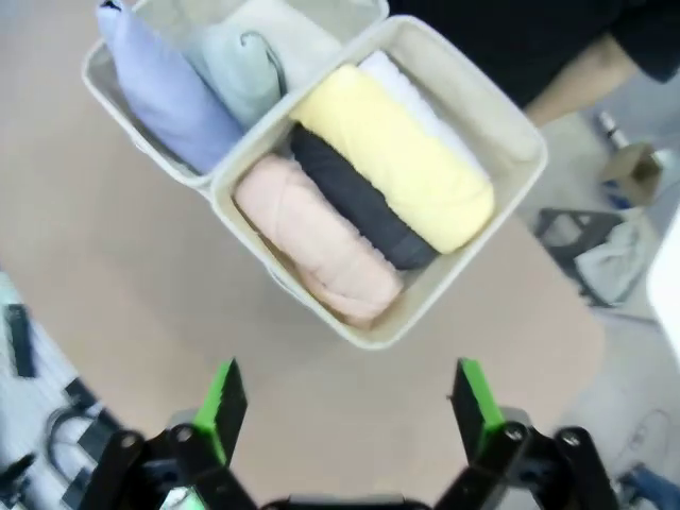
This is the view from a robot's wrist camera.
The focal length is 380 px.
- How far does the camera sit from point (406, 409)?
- 48.4 centimetres
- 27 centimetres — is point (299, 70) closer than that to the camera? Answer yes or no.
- no
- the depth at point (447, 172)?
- 34.5 centimetres
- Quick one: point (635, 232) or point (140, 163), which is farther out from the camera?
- point (635, 232)
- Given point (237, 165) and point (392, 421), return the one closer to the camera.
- point (237, 165)
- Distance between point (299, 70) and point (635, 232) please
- 112.9 centimetres
